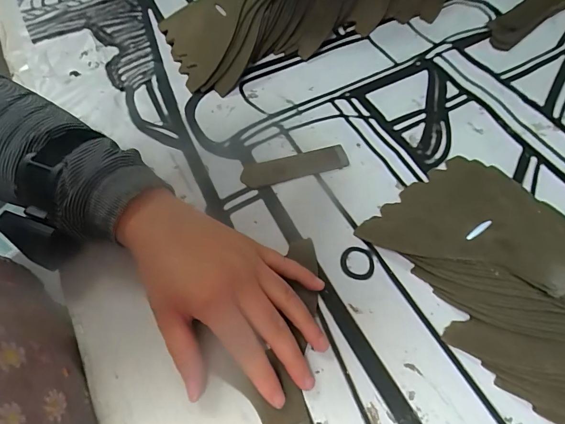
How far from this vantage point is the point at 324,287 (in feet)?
0.963

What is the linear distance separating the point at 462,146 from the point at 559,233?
0.394 ft

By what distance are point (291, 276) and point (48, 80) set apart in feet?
1.405

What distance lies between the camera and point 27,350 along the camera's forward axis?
8.87 inches

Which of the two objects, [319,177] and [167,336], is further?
[319,177]

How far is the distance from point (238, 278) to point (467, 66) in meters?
0.384

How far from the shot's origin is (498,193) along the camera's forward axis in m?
0.325

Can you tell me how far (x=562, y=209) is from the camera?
0.328 m

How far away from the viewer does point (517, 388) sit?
0.252 metres

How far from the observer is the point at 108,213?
27.5 centimetres

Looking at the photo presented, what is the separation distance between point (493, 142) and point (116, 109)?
42.1cm

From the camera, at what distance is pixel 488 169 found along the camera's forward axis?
353mm

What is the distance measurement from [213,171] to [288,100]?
13.1 cm

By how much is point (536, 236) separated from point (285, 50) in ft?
1.184

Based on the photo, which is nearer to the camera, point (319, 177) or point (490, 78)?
point (319, 177)

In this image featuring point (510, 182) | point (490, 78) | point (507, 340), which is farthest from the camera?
point (490, 78)

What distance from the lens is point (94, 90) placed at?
44.8cm

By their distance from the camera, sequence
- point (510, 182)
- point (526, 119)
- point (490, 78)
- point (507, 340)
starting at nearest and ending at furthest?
point (507, 340)
point (510, 182)
point (526, 119)
point (490, 78)

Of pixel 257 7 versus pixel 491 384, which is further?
pixel 257 7

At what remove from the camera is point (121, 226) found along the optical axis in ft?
0.902

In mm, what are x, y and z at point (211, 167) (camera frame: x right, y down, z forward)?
(-74, -47, 374)

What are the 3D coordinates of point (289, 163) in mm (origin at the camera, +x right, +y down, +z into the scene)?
(7, -50, 369)

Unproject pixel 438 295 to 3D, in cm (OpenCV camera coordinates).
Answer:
(12.5, 6.7, 28.9)
